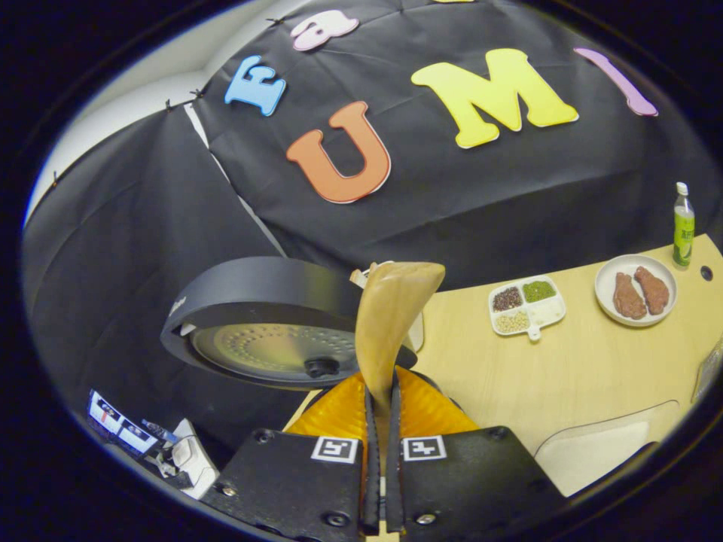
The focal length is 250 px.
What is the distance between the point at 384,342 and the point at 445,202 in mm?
577

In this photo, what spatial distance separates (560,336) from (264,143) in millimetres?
1017

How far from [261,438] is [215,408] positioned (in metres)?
1.101

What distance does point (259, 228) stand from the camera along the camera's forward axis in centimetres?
84.2

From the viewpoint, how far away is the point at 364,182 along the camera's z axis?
0.644 metres

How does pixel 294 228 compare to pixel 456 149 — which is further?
pixel 294 228

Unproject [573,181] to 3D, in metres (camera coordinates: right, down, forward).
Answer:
(0.512, -0.256, 0.380)

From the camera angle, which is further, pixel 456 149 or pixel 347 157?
pixel 347 157

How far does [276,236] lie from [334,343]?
776 mm

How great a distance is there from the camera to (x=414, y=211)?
633 mm

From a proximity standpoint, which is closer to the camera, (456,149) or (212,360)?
(212,360)

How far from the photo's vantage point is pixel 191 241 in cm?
73.3

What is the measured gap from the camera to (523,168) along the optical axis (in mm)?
440

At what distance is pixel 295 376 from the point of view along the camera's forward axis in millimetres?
267

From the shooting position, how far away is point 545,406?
8.93 inches

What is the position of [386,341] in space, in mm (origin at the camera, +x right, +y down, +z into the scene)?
(11, 35, 102)

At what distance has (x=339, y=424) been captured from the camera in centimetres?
8.3

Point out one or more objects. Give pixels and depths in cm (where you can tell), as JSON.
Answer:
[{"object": "green bottle", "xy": [683, 217]}, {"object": "meat plate", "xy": [635, 290]}, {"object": "table", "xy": [572, 369], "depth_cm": 24.4}, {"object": "divided dish", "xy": [527, 305], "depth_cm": 41.4}, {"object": "wooden spoon", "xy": [389, 324], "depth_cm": 9.9}]
